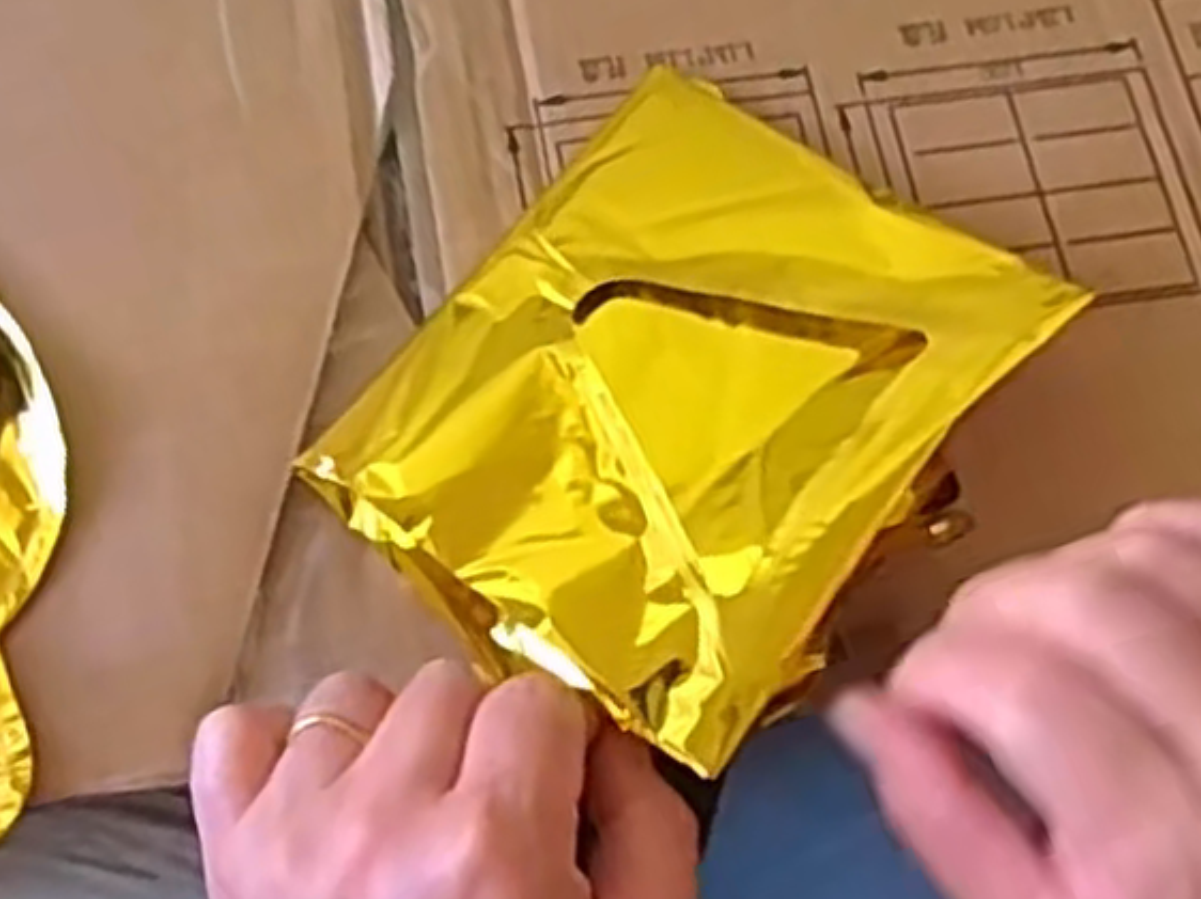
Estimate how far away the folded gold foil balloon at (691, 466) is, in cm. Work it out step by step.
Opposite edges: (847, 175), (485, 668)
Actual span ≈ 14.0 cm
Span in pixels = √((847 - 485)² + (668 - 175)²) = 612 px
Focal length ≈ 1450 px
Distance from the camera = focal length · actual span / span in pixels = 1450 · 14.0 / 612 = 33.2 cm
